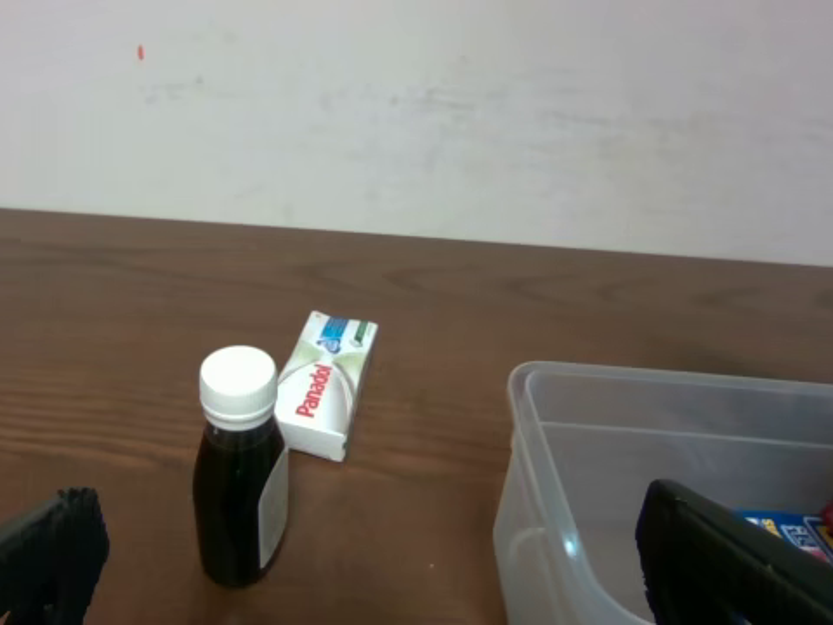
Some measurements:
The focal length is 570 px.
How wide is the white cap at pixel (236, 370), for grasping purposes? 1.1 in
How wide is the bottle at pixel (240, 476), for grasping purposes? 1.6 in
Okay, the bottle at pixel (240, 476) versus the container at pixel (764, 441): which one's closer to the camera? The bottle
